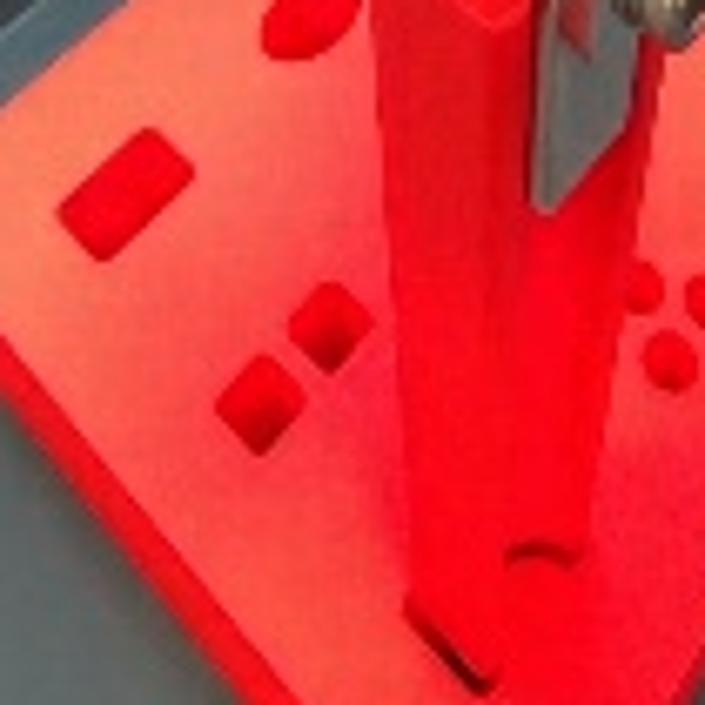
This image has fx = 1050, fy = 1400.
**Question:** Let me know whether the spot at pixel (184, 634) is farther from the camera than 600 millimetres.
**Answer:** no

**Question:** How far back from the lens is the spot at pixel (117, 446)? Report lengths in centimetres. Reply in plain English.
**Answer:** Relative to the camera, the spot at pixel (117, 446) sits at a depth of 26.5 centimetres.

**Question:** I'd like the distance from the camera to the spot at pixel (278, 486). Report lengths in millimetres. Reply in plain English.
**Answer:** The spot at pixel (278, 486) has a depth from the camera of 257 millimetres.

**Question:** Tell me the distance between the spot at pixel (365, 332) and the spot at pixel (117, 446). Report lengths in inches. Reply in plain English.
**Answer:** Taking depth into account, the spot at pixel (365, 332) and the spot at pixel (117, 446) are 2.7 inches apart.

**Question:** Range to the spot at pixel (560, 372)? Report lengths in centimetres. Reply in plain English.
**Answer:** From the viewpoint of this photo, the spot at pixel (560, 372) is 18.4 centimetres away.

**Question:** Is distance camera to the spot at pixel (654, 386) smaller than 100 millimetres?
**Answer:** no

